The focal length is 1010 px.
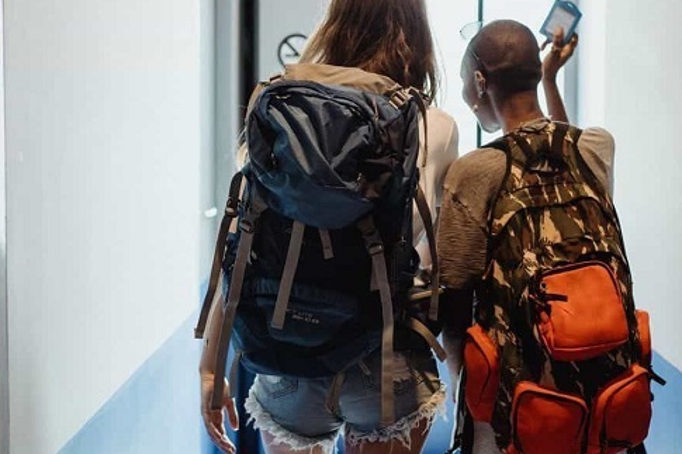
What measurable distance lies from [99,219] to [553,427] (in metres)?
0.84

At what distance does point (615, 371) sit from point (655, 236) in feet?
2.98

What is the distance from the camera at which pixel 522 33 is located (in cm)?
170

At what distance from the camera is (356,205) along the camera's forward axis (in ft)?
4.59

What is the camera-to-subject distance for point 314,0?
382 cm

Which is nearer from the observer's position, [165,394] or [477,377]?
[477,377]

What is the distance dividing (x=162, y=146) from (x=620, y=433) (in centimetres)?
132

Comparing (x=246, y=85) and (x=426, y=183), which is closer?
(x=426, y=183)

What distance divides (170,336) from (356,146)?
121 cm

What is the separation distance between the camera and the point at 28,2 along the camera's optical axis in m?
1.39

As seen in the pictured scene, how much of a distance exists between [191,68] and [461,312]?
4.95 ft

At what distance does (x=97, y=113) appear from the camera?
1.76 meters

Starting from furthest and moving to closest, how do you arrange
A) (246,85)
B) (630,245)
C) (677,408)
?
(246,85)
(630,245)
(677,408)

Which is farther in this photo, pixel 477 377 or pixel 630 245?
pixel 630 245

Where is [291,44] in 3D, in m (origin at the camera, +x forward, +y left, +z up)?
(3.86, 0.19, 0.70)

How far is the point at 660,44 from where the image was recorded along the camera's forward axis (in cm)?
226

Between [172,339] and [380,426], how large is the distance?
1044mm

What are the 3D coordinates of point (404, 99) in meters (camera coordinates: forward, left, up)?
(1.50, -0.10, 0.19)

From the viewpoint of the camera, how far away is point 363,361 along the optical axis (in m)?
1.52

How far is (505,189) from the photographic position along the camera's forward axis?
158cm

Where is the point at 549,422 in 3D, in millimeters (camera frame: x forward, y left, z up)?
(1494, -310, -291)

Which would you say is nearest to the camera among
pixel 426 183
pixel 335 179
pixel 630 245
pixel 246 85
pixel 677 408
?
pixel 335 179

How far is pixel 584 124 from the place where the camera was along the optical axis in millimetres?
3816
